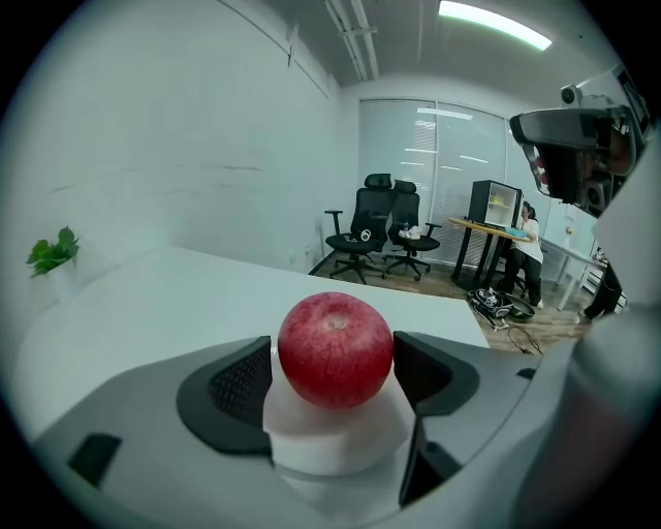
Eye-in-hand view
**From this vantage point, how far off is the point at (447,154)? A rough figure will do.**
~1.5m.

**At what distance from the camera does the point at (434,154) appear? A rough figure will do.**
~1.5m.

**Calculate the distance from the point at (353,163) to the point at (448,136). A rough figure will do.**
~1.3m.

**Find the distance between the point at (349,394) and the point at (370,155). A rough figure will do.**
~2.4m.

